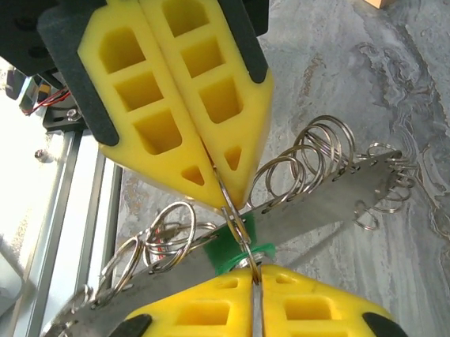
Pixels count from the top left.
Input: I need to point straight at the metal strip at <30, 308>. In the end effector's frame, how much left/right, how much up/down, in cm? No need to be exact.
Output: left: 17 / down: 12
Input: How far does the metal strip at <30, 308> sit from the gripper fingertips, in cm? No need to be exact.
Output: 22
